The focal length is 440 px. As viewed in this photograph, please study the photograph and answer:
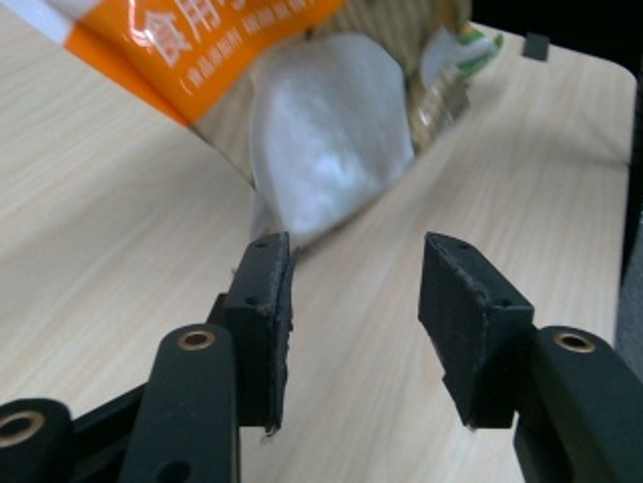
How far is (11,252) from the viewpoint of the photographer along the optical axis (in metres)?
0.21

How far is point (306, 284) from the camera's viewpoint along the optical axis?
0.680 feet

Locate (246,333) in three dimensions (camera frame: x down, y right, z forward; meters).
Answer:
(0.016, -0.013, 0.074)

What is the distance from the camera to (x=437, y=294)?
0.313ft

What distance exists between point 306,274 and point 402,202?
0.07m

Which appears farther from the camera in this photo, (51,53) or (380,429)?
(51,53)

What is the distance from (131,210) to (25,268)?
0.06 m

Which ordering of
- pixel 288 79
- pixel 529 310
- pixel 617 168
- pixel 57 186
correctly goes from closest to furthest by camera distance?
pixel 529 310, pixel 288 79, pixel 57 186, pixel 617 168

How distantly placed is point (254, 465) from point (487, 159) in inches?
8.68

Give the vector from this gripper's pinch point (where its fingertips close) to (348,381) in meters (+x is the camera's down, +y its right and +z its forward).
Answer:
(0.050, 0.002, 0.065)

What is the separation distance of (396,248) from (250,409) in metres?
0.16

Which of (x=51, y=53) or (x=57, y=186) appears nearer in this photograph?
(x=57, y=186)

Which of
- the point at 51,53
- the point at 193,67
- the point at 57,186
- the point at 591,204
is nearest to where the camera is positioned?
the point at 193,67

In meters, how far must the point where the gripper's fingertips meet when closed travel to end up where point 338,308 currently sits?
0.09

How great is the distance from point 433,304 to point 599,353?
3.5 centimetres

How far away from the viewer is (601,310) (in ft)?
0.69

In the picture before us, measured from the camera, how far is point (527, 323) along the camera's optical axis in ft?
0.24

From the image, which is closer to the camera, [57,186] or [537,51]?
[57,186]

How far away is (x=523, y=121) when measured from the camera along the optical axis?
0.31 meters

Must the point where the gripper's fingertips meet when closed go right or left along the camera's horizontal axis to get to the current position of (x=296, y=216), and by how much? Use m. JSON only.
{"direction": "left", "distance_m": 0.019}

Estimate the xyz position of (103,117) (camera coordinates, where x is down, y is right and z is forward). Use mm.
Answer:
(-79, -139, 277)

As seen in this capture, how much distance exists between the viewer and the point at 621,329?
0.91 m

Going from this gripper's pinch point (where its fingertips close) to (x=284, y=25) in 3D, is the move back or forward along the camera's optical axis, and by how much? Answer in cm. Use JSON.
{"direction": "forward", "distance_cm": 2.8}

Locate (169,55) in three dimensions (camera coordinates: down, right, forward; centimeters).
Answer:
(-5.2, -4.2, 12.1)

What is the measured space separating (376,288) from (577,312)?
97mm

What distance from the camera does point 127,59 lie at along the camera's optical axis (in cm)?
11.8

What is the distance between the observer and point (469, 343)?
0.261 feet
